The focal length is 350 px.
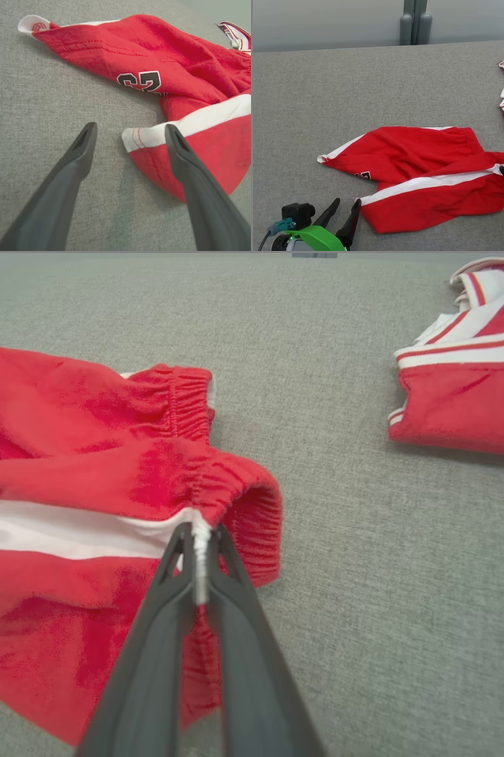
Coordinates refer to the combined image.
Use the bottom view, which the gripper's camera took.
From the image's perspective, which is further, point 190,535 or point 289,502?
point 289,502

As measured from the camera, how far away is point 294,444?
0.181 meters

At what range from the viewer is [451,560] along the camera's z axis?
151 mm

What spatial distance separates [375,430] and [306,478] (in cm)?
4.5

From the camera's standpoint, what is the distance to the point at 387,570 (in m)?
0.149

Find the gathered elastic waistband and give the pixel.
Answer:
(244, 498)

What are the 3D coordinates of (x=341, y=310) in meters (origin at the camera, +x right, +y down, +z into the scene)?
(0.060, -0.133, 0.247)

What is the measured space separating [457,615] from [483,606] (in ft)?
0.033

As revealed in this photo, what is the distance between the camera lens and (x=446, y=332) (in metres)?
0.204

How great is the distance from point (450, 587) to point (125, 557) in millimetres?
123

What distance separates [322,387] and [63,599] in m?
0.170

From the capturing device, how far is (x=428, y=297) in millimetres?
255

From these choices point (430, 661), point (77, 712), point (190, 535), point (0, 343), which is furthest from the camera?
point (0, 343)

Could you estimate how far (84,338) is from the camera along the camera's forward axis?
0.791 ft

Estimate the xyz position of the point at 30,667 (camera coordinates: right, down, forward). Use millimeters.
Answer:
(-84, 63, 119)

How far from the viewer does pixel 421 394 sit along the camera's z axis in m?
0.167

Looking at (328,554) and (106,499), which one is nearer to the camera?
(106,499)

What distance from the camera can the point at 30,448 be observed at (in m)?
0.153
